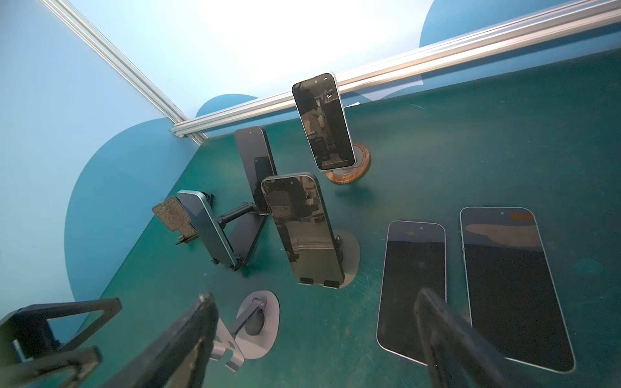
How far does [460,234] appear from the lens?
0.908ft

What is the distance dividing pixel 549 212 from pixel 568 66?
252 millimetres

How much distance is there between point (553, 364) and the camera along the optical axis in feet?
0.616

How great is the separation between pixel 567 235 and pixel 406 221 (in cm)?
15.9

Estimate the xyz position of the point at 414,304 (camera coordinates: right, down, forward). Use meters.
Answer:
(0.120, 0.138, 0.255)

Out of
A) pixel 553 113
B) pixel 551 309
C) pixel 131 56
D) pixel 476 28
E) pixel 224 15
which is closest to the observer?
pixel 551 309

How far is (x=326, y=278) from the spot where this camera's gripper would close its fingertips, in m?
0.195

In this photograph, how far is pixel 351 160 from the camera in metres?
0.362

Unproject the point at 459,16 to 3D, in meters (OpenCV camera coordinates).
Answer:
(0.240, -0.247, 0.355)

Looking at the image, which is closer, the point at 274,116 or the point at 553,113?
the point at 553,113

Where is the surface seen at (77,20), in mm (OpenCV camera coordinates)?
(-605, -379, 558)

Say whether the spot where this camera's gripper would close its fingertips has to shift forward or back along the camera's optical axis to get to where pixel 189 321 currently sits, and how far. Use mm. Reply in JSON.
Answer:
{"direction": "back", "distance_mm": 19}

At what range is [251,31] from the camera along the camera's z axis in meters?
0.486

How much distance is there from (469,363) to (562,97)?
17.00 inches

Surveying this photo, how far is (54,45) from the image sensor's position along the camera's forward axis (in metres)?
0.542

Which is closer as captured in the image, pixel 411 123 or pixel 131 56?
pixel 411 123

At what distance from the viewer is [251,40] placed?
1.647 ft

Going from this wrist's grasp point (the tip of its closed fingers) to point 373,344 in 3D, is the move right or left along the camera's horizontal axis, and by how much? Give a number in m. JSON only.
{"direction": "right", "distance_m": 0.072}

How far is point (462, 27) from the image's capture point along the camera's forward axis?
1.194ft

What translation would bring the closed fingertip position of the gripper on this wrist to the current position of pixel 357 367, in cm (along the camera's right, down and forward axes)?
(5.3, 15.2, 15.4)

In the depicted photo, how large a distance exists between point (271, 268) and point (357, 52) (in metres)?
0.429

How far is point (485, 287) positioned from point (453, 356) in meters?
0.221

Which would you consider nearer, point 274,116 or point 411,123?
point 411,123

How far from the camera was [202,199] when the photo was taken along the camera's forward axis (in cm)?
33.0

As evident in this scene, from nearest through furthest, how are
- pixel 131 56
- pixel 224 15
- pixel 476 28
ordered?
pixel 476 28, pixel 224 15, pixel 131 56

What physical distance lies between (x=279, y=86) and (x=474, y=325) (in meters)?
0.565

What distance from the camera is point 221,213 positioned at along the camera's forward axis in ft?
1.721
